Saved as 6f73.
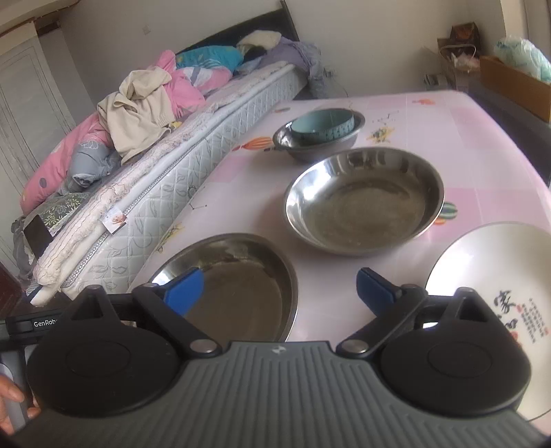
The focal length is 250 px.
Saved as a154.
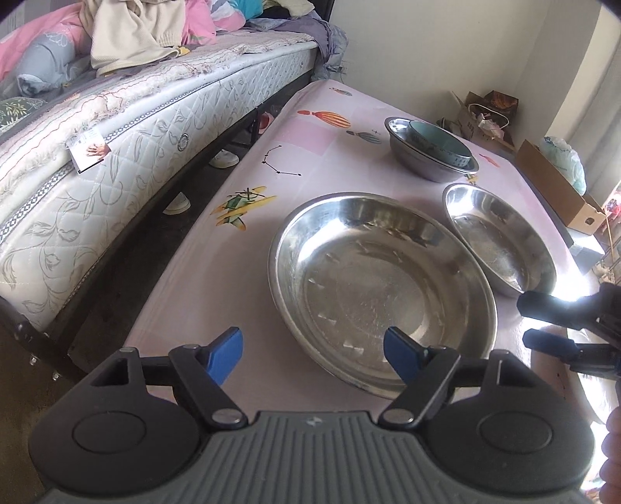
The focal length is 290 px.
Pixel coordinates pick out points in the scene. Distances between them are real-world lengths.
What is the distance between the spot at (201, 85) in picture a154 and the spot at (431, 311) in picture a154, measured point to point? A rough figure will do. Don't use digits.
sixty-six centimetres
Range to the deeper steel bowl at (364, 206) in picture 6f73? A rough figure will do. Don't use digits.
thirty-two centimetres
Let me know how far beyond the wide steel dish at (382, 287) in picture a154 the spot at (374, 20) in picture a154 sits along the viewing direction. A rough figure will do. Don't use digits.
one hundred eight centimetres
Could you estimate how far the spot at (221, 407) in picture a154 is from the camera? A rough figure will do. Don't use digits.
six centimetres
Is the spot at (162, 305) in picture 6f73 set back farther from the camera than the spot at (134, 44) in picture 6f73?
no
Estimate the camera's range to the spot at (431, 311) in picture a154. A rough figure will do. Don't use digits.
twenty-four centimetres
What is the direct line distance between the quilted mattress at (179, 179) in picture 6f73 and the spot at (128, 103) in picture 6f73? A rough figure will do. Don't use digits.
forty-seven centimetres
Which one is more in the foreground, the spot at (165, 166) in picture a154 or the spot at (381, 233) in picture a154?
the spot at (381, 233) in picture a154
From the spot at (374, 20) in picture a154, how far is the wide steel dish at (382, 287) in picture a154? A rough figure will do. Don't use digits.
one hundred ninety-five centimetres
